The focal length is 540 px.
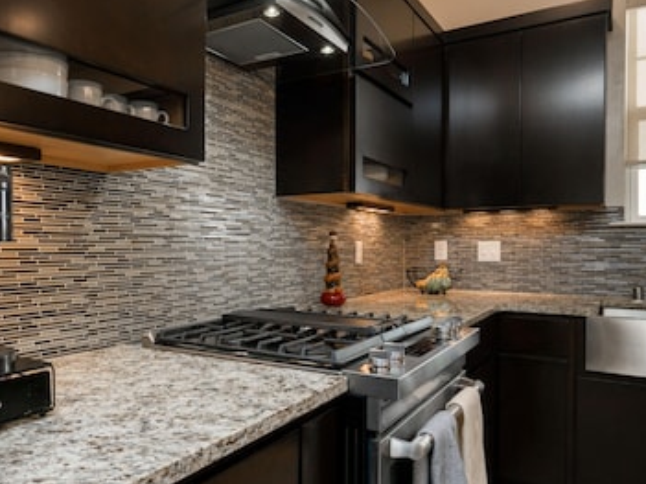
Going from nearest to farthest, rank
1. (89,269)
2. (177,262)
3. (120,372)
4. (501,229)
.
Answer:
(120,372), (89,269), (177,262), (501,229)

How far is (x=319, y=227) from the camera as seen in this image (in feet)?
8.34

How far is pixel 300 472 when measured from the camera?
3.45 ft

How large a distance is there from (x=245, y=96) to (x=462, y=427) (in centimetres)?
134

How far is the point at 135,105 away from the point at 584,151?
8.13 ft

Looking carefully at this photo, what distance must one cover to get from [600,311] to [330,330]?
5.74 ft

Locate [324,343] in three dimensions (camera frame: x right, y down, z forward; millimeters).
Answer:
(-5, 265, 1431)

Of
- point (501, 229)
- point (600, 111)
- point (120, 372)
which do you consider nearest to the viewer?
point (120, 372)

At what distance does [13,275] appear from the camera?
1158 millimetres

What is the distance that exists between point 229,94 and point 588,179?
190cm

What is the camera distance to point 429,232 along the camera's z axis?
3.61m

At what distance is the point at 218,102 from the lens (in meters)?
1.87

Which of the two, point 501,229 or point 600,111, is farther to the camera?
point 501,229

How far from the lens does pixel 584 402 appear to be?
268 centimetres

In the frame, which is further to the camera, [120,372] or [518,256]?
[518,256]

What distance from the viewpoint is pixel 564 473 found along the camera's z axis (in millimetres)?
2700

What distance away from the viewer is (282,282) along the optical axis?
7.37 feet

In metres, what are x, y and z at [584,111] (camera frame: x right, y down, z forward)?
(1.23, -0.63, 2.94)

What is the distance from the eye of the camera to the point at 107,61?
971 millimetres

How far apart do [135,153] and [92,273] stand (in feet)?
1.52

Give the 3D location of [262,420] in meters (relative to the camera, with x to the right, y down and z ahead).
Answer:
(-0.10, 0.30, 0.89)

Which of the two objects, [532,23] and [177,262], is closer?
[177,262]

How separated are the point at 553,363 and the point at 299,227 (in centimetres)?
135
